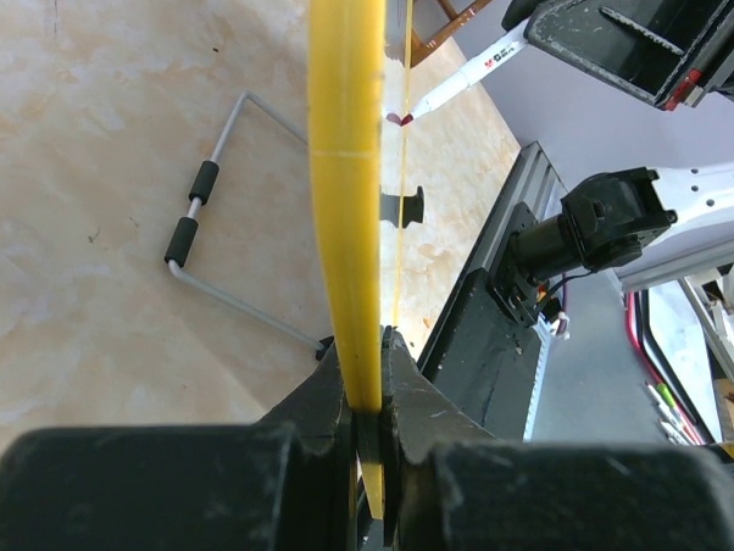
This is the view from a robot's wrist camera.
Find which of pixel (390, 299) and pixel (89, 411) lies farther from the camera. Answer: pixel (390, 299)
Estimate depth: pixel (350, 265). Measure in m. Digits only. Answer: 0.067
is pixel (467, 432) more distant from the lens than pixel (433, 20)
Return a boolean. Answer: false
